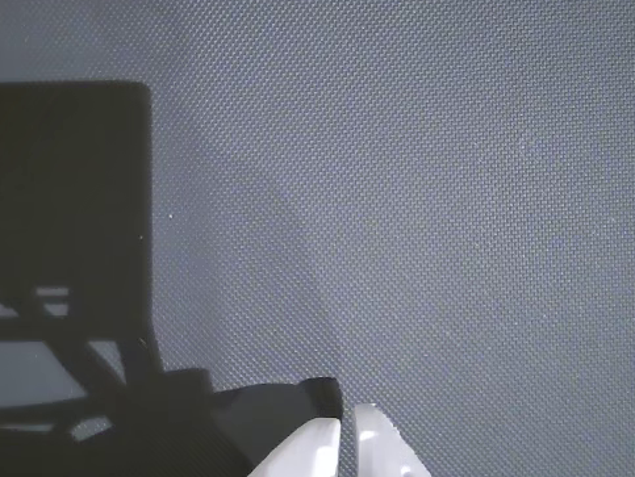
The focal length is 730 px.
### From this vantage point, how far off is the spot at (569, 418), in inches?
5.1 inches

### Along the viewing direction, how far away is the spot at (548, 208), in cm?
12.9 centimetres

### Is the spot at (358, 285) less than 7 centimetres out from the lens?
nope

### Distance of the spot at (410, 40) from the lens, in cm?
12.9 centimetres

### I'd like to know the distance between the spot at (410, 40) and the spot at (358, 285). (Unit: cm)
4.6 centimetres

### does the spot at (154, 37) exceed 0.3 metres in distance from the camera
nope

